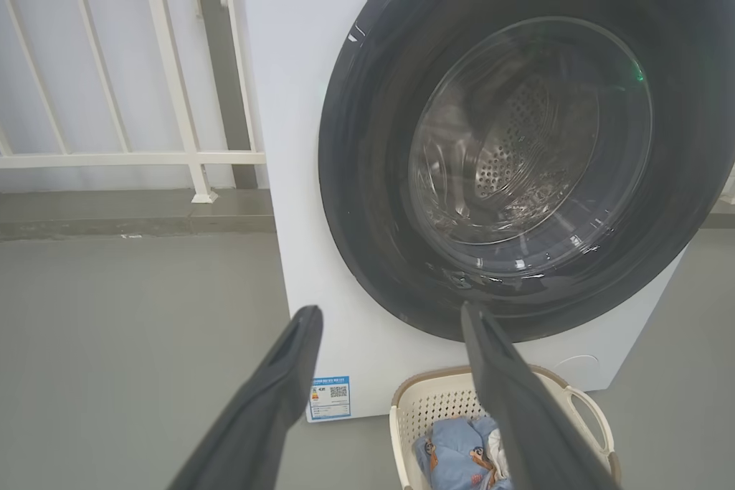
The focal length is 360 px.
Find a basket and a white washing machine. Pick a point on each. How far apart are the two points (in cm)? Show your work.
Basket: at (435, 397), depth ≈ 56.0 cm
White washing machine: at (503, 135), depth ≈ 43.7 cm
Offset across the image ≈ 38.1 cm
Depth offset = 56.0 − 43.7 = 12.3 cm
Total distance = √(offset across the image² + depth offset²) = √(38.1² + 12.3²) = 40.0 cm
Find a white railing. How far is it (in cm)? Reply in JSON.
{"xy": [190, 156], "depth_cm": 104.6}
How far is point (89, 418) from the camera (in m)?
0.571
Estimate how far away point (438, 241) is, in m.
0.454
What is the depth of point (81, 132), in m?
0.969
